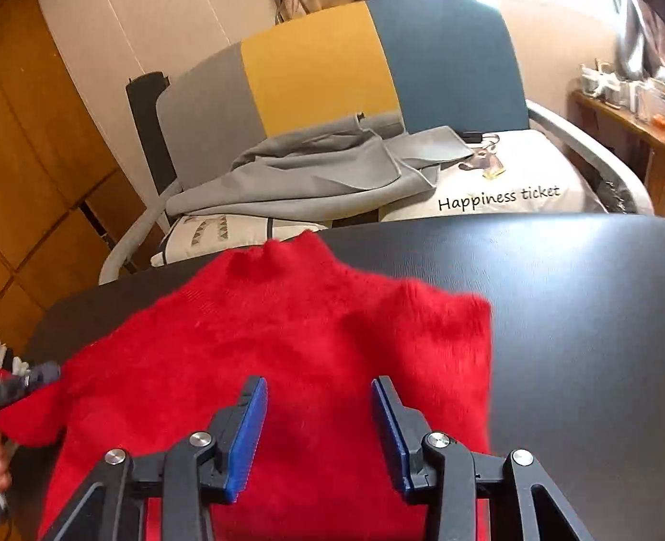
1. Report the depth value at the sweater near (299, 352).
About 21.1 cm.
2. Report the depth value at the grey garment near (318, 170).
About 65.0 cm.
3. Report the depth value at point (340, 460).
About 14.4 cm.
4. Report the depth value at point (294, 271).
About 28.9 cm.
5. Report the depth value at point (311, 350).
About 20.9 cm.
